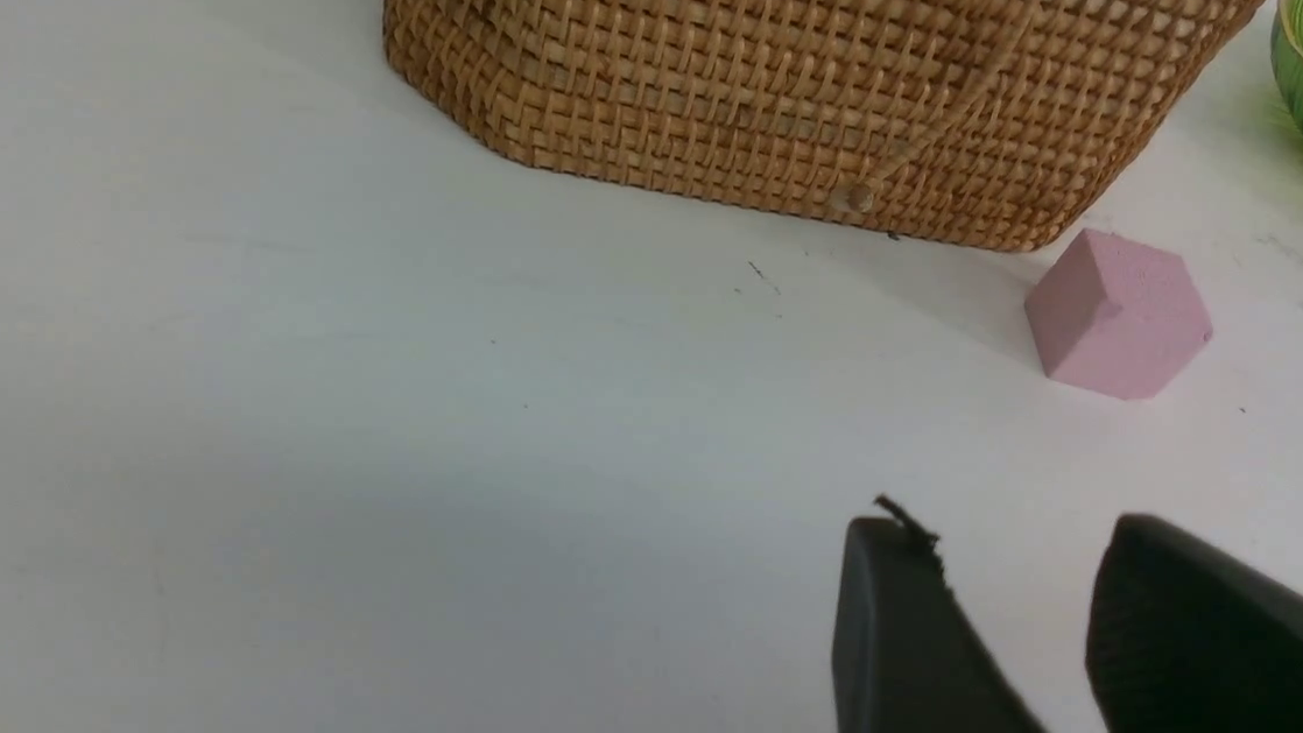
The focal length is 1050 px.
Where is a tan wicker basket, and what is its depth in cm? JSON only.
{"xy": [882, 61], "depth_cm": 30.3}
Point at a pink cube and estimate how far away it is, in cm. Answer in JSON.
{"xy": [1121, 323], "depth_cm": 31.0}
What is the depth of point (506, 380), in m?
0.263
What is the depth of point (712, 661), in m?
0.225
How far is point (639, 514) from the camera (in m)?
0.246
